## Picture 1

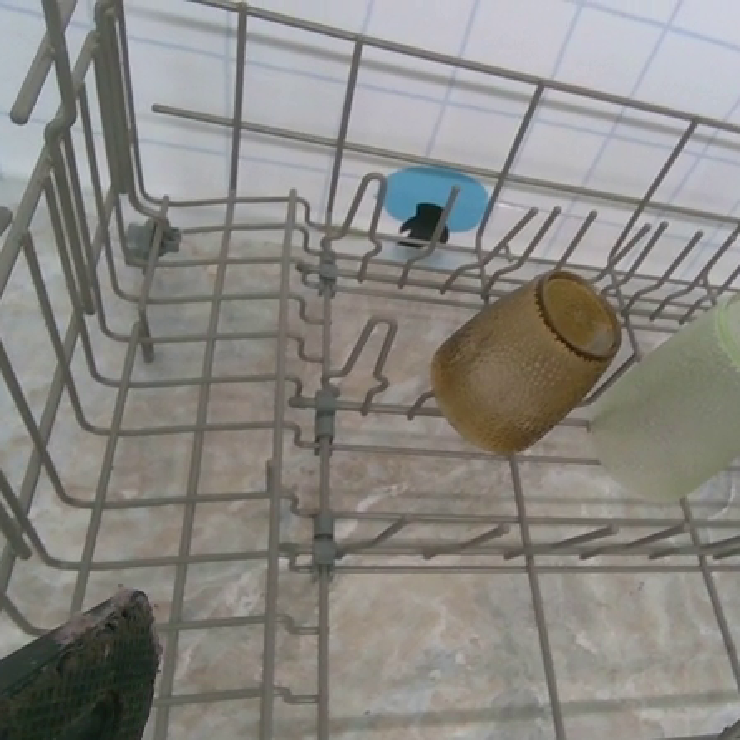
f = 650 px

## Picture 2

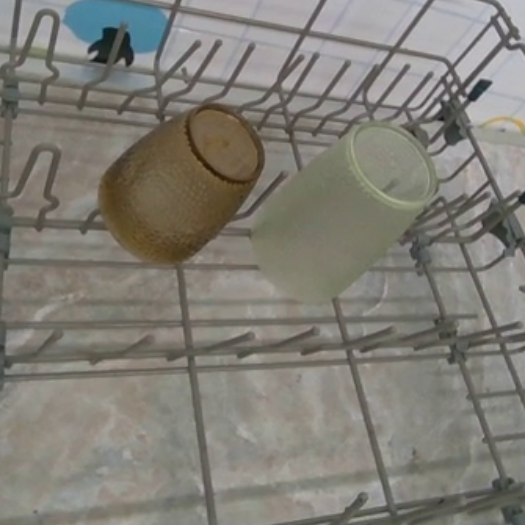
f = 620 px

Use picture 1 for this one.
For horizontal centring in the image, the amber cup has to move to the left.
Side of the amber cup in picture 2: left.
